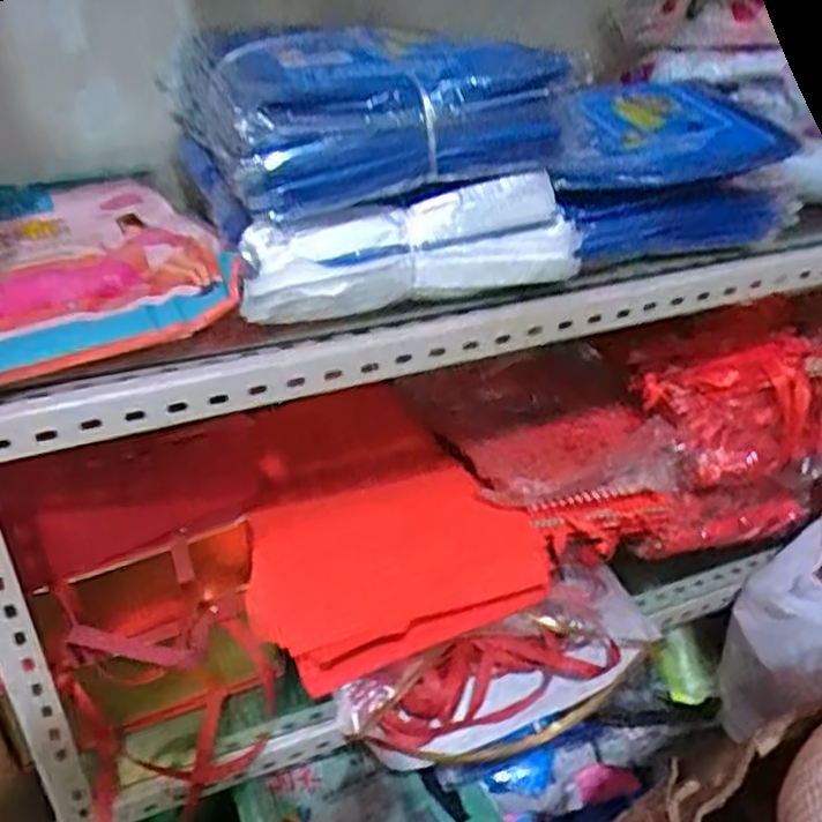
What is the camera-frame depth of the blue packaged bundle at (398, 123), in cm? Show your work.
Opposite edges: (181, 133), (560, 133)
Real size parallel to the image plane ≈ 27.5 cm
Size in pixels = 560 - 181 = 379 px
Focal length ≈ 790 px
Distance = focal length × real size / size in pixels = 790 × 27.5 / 379 = 57.3 cm
